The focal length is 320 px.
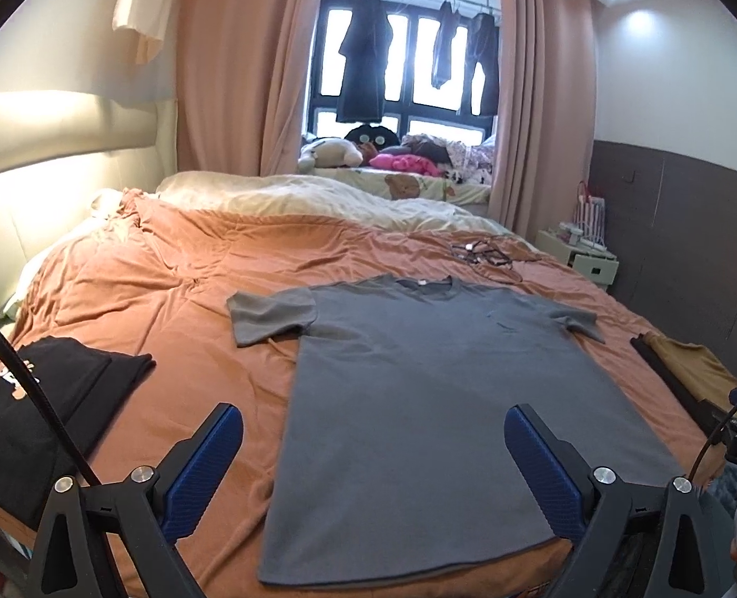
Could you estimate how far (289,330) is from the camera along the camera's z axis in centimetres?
55.4

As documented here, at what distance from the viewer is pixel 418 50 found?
1986 mm

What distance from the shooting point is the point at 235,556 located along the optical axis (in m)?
0.198

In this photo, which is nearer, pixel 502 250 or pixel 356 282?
pixel 356 282

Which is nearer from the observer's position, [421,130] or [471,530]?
[471,530]

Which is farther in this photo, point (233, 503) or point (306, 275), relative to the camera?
point (306, 275)

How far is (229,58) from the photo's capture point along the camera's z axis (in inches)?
49.20

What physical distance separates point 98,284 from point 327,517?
0.682m

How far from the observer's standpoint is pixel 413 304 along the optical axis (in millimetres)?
686

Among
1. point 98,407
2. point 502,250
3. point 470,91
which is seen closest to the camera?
point 98,407

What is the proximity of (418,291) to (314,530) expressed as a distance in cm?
59.1

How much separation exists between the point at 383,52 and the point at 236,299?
200.9 cm

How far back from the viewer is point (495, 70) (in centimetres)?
168.0

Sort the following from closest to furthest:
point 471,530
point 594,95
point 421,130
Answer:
1. point 471,530
2. point 594,95
3. point 421,130

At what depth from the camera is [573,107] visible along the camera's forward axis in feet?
4.744

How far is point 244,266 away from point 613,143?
7.110 ft

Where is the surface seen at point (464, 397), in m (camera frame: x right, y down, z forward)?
(0.133, 0.135, 0.419)

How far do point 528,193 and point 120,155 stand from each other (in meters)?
2.107

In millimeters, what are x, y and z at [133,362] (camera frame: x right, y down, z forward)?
(-354, 92, 385)

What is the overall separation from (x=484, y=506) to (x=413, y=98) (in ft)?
8.826

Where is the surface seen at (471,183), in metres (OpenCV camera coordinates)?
(0.620, -0.707, 1.803)

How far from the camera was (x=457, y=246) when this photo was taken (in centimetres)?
107.5

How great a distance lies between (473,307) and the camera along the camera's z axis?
2.304ft
